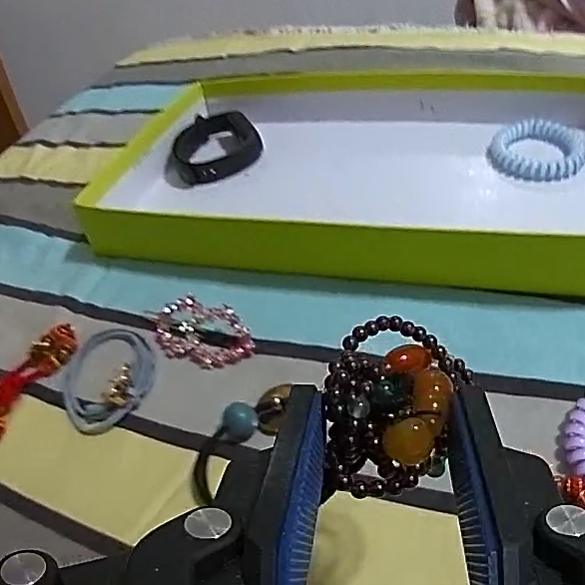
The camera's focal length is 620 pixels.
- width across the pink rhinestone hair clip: 2.5 cm
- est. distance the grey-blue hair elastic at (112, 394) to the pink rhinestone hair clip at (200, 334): 4.7 cm
